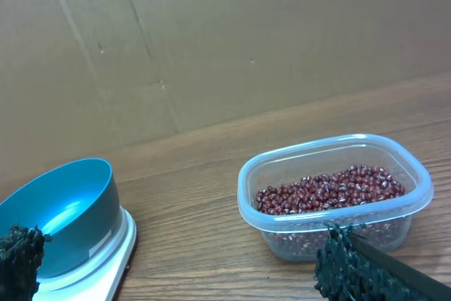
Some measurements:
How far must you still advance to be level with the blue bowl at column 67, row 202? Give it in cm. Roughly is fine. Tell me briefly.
Roughly 27 centimeters.
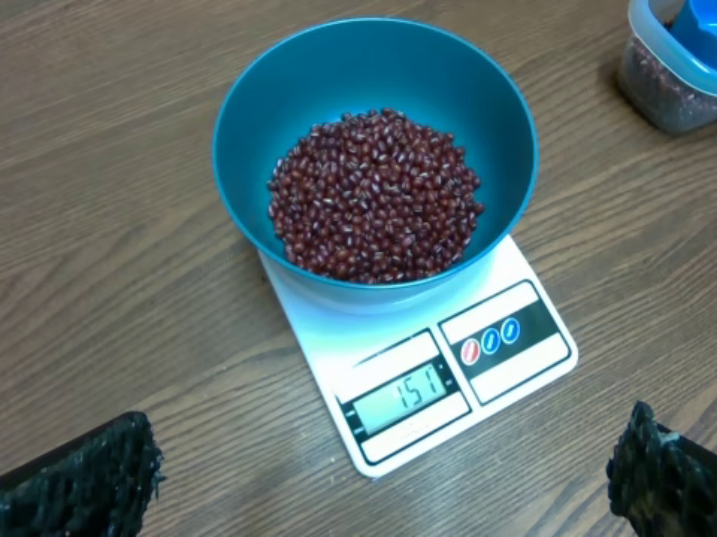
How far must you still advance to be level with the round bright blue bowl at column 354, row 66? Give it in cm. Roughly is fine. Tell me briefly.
Roughly 25 centimeters.
